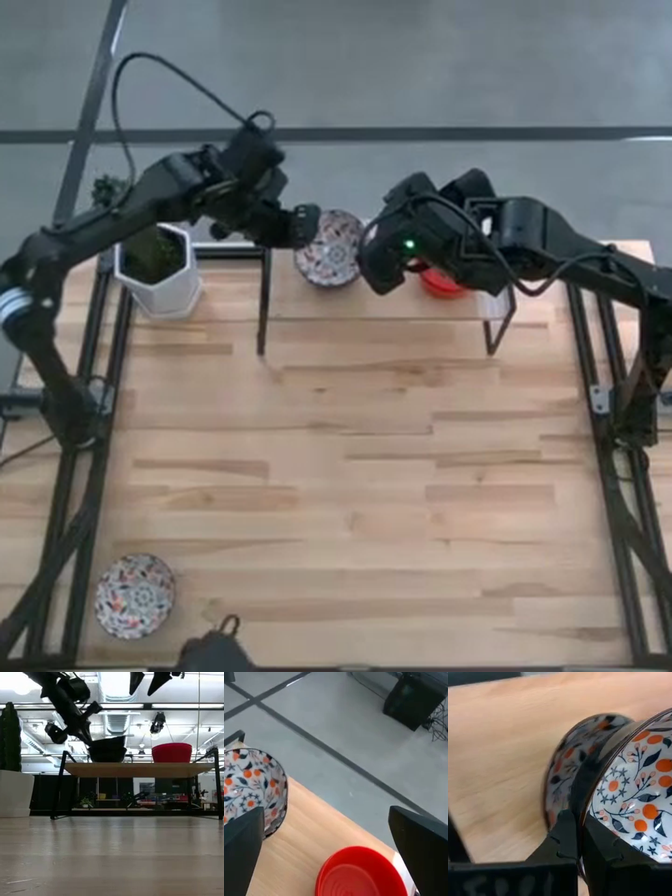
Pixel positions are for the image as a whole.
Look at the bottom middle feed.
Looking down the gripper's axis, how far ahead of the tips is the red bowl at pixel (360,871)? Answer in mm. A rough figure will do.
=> 138 millimetres.
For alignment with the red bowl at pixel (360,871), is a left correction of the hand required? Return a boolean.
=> False
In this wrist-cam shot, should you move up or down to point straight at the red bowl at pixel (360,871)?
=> Down.
